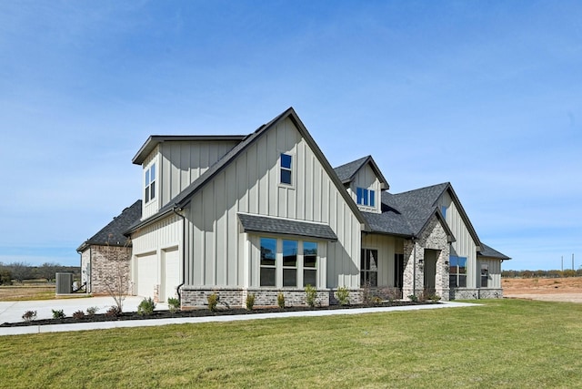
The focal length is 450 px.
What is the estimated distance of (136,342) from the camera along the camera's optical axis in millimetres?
9461

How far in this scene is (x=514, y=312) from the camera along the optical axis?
61.4 feet

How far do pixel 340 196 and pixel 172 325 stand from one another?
10827mm

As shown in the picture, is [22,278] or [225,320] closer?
[225,320]

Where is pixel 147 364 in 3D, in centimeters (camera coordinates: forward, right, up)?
(771, -244, -290)

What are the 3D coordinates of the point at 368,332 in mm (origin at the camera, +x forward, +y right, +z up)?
(11609, 1993, -3543)

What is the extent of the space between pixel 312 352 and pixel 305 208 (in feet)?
33.5

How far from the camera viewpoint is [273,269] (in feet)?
56.8

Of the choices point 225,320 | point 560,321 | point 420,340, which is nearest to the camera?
point 420,340

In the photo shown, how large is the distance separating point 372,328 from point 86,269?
2039 centimetres

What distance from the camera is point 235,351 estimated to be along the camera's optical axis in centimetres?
897

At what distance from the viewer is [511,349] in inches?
400

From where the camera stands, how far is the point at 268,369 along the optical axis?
7.70 m

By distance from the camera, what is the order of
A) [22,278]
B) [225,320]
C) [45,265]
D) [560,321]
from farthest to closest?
[45,265], [22,278], [560,321], [225,320]

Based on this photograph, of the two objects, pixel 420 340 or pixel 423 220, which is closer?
pixel 420 340

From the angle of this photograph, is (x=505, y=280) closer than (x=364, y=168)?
No

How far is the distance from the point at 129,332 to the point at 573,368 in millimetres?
9240

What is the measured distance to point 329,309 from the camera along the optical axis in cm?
1734

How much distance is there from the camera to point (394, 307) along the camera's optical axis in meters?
18.9

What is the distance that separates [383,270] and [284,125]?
10.3 meters

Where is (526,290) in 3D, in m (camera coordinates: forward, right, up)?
(47.75, 24.79, -10.07)

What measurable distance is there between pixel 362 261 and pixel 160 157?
11.2 m

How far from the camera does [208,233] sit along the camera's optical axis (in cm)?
1606
